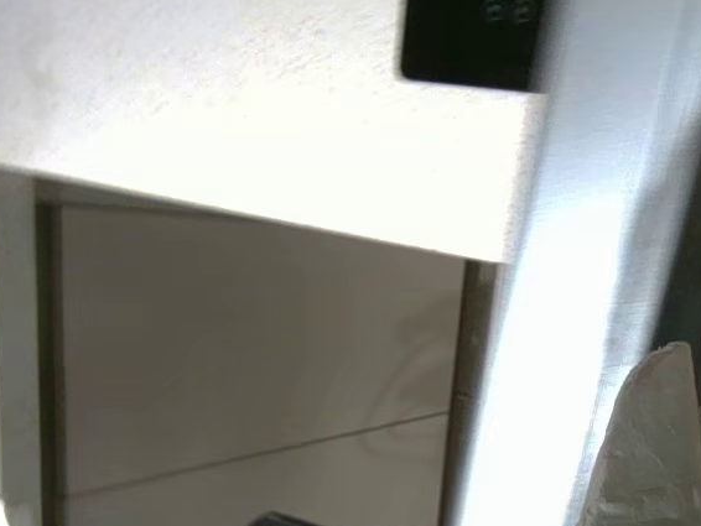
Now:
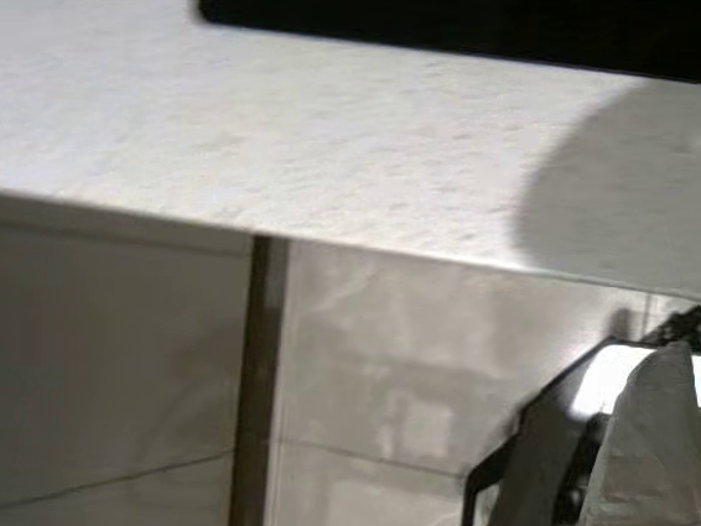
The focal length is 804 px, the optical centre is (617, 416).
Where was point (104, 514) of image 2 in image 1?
[342, 461]
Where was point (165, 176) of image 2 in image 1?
[377, 206]
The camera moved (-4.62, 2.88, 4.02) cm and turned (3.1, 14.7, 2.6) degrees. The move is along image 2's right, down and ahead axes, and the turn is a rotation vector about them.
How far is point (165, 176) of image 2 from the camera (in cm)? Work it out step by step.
Same point in image 1: (377, 206)
Lens distortion: small
Without the rotation = (377, 206) rotated by (-3.1, -14.7, -2.6) degrees = (123, 247)
Shift in y = 247 - 176 = 71 px
Pixels from centre = 247 - 416 = -169 px
Depth = (focal length · move down - pixels from centre · move ahead) / shift = (804 · 2.88 - (-169) · 4.02) / 71 = (2315.52 - (-679.38)) / 71 = 2994.9 / 71 = 42.2 cm
